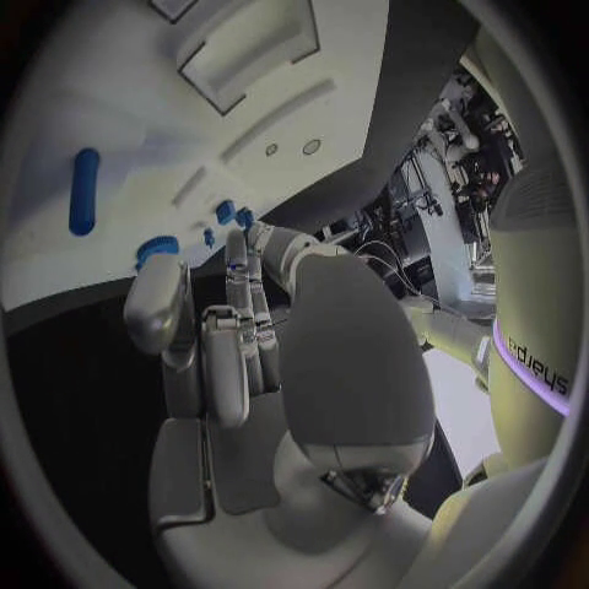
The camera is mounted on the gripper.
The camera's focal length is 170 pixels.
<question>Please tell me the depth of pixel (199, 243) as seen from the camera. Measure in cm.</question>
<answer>around 26.0 cm</answer>
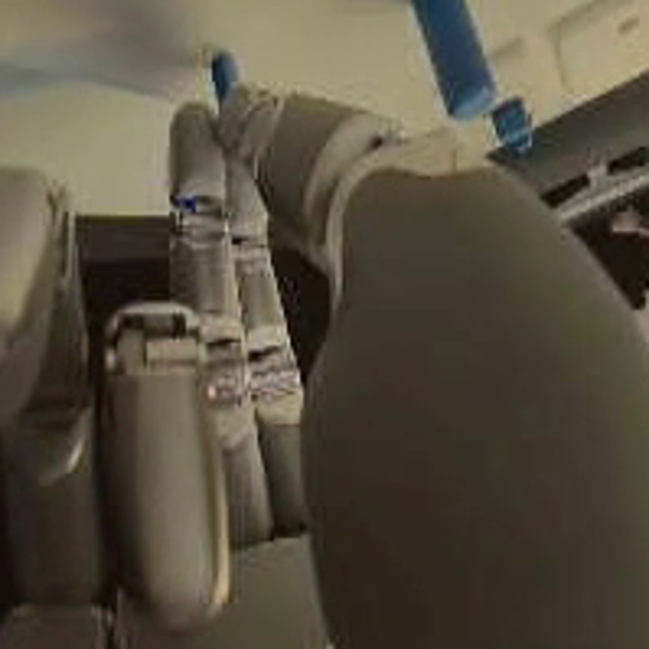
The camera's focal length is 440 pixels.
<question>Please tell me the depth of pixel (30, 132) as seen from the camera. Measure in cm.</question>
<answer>around 12.8 cm</answer>
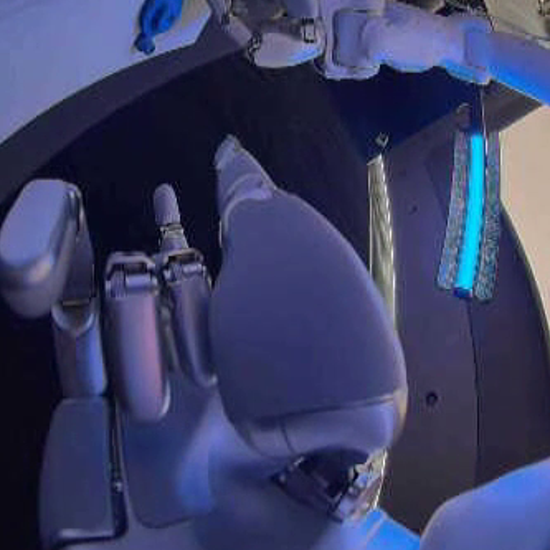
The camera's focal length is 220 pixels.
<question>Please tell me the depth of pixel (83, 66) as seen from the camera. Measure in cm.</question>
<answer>around 12.0 cm</answer>
